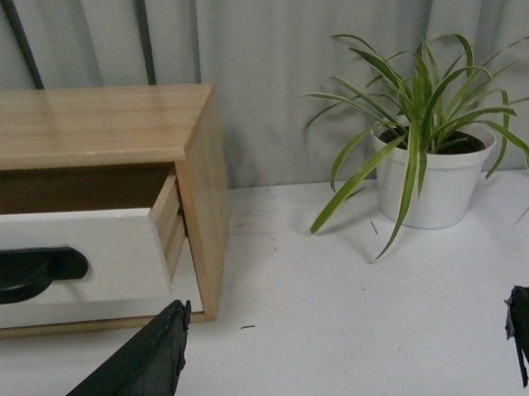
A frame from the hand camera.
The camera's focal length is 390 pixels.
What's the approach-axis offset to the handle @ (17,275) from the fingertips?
12.9 centimetres forward.
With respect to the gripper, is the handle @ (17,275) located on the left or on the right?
Left, judging by the image.
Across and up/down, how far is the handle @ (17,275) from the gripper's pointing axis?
Move the gripper 19.8 centimetres left and 9.7 centimetres down.
